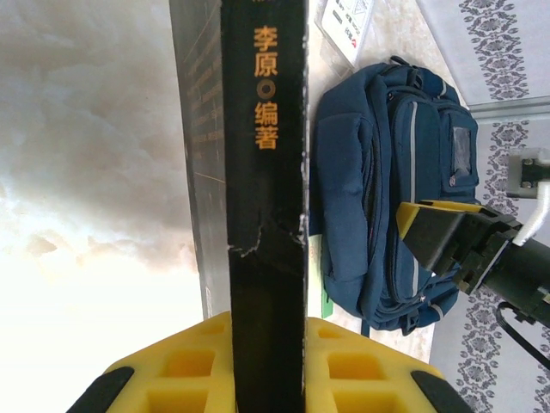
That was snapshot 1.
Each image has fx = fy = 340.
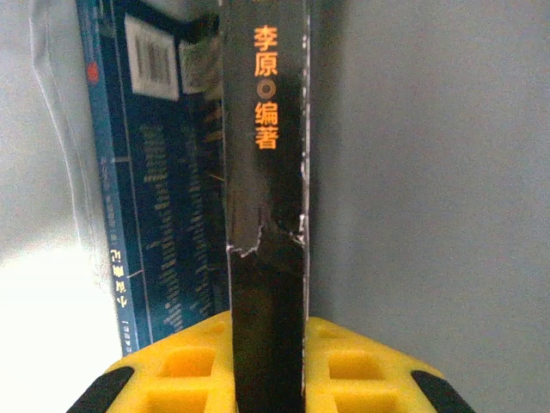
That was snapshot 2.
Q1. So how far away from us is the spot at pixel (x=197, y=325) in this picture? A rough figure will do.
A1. 8 cm

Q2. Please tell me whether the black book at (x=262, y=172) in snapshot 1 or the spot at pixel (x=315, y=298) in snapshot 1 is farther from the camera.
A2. The spot at pixel (x=315, y=298) in snapshot 1

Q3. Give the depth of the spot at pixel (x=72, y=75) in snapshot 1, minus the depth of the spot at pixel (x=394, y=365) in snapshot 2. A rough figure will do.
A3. 12 cm

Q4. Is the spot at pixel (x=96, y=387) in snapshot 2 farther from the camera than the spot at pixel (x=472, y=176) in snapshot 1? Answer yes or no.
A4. No

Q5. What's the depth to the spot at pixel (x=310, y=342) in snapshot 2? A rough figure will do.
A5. 7 cm

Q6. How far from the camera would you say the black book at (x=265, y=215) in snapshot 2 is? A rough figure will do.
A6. 6 cm

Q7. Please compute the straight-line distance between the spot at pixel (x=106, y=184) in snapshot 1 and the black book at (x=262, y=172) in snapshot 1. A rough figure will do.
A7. 17 cm

